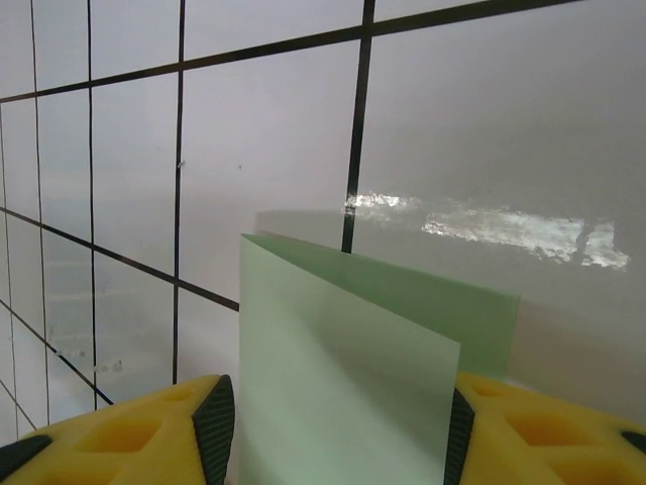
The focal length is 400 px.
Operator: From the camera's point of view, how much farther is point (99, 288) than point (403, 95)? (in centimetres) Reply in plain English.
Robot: Roughly 14.2 cm.
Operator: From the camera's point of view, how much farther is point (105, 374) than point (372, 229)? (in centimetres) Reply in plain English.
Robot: Roughly 13.9 cm.
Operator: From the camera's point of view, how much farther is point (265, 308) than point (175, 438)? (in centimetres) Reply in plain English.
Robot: Roughly 8.4 cm.
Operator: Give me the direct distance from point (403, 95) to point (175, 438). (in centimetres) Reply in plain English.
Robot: The distance is about 9.9 cm.
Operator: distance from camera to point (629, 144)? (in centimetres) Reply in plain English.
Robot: Roughly 8.1 cm from the viewpoint.
